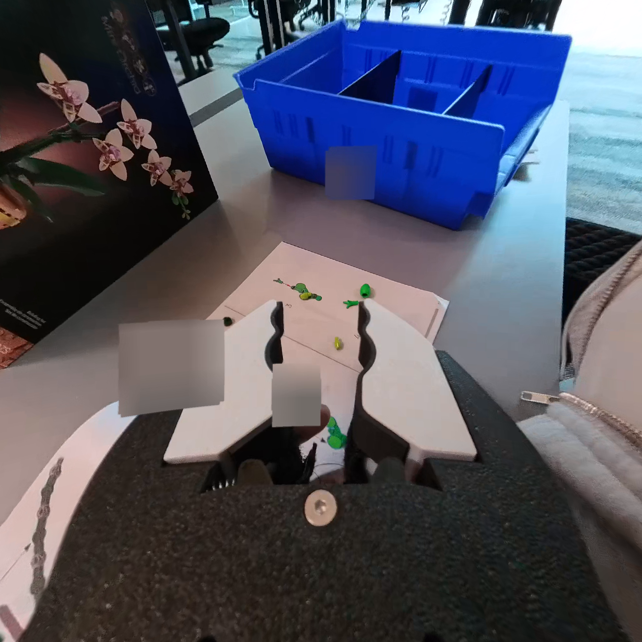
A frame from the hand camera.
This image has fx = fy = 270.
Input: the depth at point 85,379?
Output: The depth is 208mm.
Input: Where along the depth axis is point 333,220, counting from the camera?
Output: 304mm.
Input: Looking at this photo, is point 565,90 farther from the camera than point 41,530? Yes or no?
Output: yes
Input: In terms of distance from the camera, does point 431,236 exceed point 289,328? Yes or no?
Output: yes
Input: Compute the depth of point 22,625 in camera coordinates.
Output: About 132mm.
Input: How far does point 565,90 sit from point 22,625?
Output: That's roughly 3557mm.
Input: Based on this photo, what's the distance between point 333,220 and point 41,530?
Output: 325mm or so.
